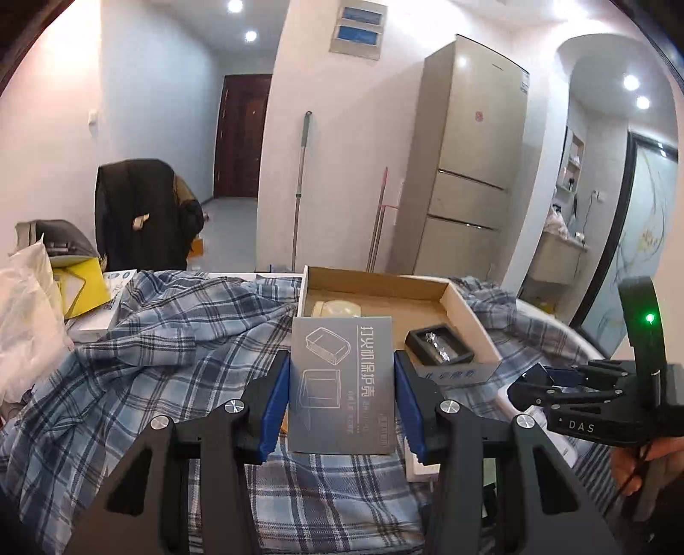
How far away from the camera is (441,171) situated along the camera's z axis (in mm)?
1152

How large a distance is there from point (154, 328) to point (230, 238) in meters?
2.483

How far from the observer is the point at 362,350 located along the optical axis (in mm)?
110

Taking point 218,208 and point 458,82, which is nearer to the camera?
point 458,82

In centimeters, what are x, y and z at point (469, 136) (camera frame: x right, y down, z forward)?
(64.6, -76.9, 105.1)

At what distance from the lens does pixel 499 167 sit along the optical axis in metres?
1.135

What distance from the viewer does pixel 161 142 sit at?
189.2cm

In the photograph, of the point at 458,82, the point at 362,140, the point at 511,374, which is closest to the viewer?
the point at 511,374

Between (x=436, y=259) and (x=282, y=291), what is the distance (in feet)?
3.932

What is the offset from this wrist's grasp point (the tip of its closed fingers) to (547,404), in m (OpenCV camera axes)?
(0.158, 0.054, 0.009)

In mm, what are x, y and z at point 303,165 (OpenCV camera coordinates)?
(-236, -763, 1494)

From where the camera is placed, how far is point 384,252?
1858 millimetres

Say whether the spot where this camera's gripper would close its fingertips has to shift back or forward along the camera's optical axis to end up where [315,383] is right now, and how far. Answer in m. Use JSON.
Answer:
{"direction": "back", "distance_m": 0.026}

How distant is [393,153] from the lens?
4.978 ft

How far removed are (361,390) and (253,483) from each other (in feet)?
0.466

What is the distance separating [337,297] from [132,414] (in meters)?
0.314

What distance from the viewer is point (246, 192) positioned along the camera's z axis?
3891 mm

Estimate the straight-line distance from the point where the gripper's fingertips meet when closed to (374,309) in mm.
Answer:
257

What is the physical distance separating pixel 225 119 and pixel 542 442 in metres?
4.604

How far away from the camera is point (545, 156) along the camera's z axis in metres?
1.159

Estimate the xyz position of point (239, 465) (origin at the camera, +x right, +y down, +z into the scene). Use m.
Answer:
(-0.027, 0.047, 0.054)

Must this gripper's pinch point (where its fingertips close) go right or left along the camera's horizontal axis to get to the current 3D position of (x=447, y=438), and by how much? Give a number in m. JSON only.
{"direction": "right", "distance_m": 0.031}

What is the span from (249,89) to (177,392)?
14.618ft

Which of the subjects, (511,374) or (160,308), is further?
(511,374)

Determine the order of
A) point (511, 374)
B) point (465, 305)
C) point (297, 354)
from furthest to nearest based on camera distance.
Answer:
point (465, 305) → point (511, 374) → point (297, 354)

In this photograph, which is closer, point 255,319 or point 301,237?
point 255,319

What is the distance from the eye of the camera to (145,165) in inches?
37.52
